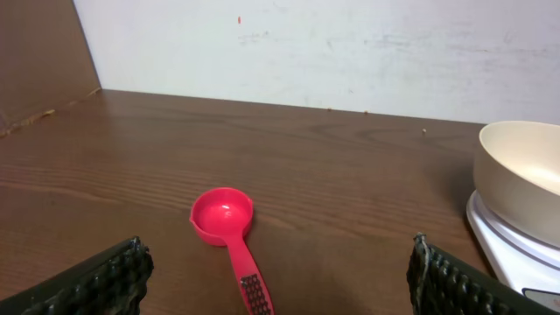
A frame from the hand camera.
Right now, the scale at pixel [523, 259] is 292 mm from the gripper tips.
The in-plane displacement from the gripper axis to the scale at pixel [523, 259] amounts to 228 mm right and 131 mm down.
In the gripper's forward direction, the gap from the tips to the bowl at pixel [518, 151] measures 242 mm.
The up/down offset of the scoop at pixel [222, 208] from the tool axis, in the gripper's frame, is 123 mm down.
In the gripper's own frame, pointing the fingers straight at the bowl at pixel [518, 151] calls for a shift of 288 mm right and 72 mm down.
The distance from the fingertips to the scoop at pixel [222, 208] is 240 mm.
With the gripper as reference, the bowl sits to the right.
